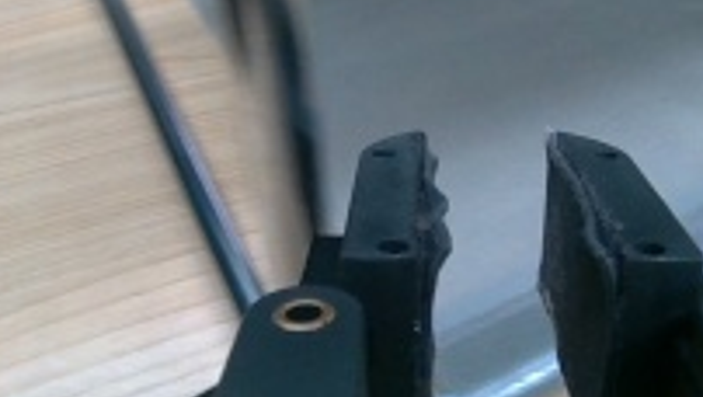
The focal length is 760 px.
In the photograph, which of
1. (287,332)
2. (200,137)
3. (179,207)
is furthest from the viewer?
(200,137)

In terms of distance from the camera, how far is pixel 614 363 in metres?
0.076

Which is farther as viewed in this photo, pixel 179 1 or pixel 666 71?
pixel 179 1

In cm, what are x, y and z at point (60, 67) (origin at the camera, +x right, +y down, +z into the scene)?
(-10.3, -4.7, 27.8)

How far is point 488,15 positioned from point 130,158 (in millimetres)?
141

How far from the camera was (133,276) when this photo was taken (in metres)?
0.206

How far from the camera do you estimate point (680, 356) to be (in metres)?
0.074

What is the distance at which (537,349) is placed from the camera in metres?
0.181

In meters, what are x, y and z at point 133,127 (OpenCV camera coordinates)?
(-0.070, -0.023, 0.251)

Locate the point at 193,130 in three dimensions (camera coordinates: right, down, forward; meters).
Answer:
(-0.050, -0.022, 0.247)

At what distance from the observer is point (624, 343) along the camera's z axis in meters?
0.075

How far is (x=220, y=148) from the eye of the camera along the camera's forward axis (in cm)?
24.0

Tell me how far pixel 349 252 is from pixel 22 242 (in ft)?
0.548

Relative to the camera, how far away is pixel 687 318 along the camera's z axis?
0.242 feet

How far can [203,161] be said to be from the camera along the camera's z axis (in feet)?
0.774

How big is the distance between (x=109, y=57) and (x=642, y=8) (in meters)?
0.200

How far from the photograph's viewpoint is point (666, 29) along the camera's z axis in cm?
26.8

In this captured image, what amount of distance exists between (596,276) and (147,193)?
17.3 cm

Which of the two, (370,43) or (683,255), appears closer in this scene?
(683,255)

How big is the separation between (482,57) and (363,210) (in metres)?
0.192

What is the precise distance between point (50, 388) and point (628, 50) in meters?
0.209

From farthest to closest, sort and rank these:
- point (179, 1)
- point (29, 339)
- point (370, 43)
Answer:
1. point (179, 1)
2. point (370, 43)
3. point (29, 339)

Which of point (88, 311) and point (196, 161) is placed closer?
point (88, 311)
